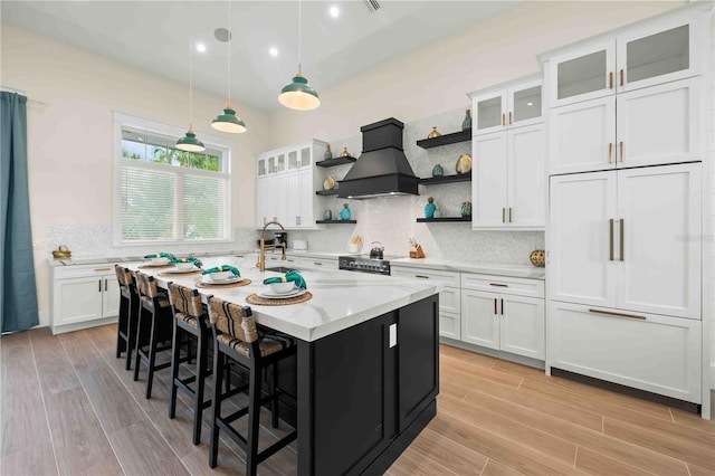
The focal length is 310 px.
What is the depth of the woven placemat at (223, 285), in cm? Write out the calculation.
Opposite edges: (196, 285), (251, 281)
Real size ≈ 38.4 cm
Apparent size = √((251 - 196)² + (285 - 281)²) = 55 px
Distance from the camera = focal length · real size / apparent size = 310 · 38.4 / 55 = 216.4 cm
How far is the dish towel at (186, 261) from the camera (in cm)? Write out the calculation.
Opposite edges: (170, 260), (202, 263)
Real size ≈ 31.3 cm
Apparent size = √((202 - 170)² + (263 - 260)²) = 32 px
Distance from the camera = focal length · real size / apparent size = 310 · 31.3 / 32 = 303.2 cm
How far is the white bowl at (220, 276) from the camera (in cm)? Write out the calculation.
Opposite edges: (208, 278), (236, 275)
Real size ≈ 19.6 cm
Apparent size = √((236 - 208)² + (278 - 275)²) = 28 px
Distance from the camera = focal length · real size / apparent size = 310 · 19.6 / 28 = 217.0 cm
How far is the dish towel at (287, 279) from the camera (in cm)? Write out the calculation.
Opposite edges: (263, 279), (306, 285)
Real size ≈ 25.1 cm
Apparent size = √((306 - 263)² + (285 - 279)²) = 43 px
Distance from the camera = focal length · real size / apparent size = 310 · 25.1 / 43 = 181.0 cm
